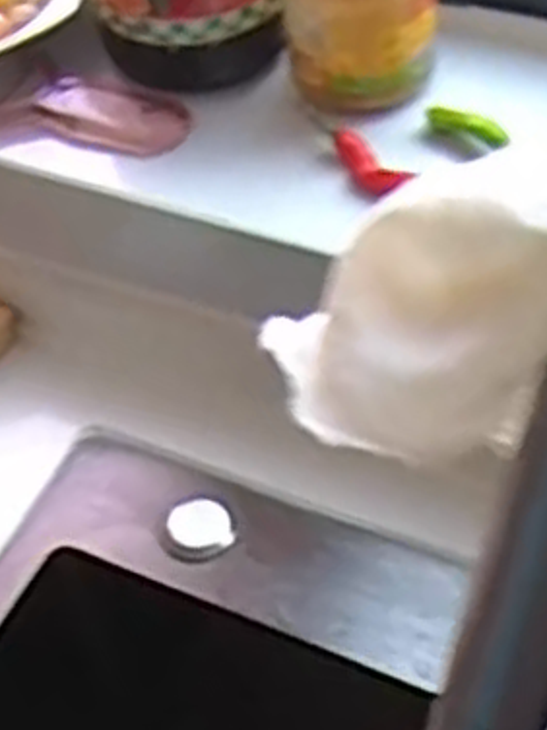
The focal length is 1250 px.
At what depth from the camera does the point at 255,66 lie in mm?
672

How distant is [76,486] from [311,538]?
12.4 centimetres

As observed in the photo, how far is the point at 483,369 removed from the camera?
0.683ft

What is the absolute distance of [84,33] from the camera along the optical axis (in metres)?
0.680

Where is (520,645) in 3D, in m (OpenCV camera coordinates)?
(0.046, 0.051, 0.241)

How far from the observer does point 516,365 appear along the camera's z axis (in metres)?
0.208

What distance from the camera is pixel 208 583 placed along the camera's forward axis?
24.30 inches

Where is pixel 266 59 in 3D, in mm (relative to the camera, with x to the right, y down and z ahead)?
(-4, -167, 670)

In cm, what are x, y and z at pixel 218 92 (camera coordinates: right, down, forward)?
(-3.0, -14.9, 67.3)

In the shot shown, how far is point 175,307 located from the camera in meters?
0.682

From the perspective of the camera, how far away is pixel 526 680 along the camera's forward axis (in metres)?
0.243

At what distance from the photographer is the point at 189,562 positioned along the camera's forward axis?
62.3 cm

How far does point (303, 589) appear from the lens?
60.5 cm
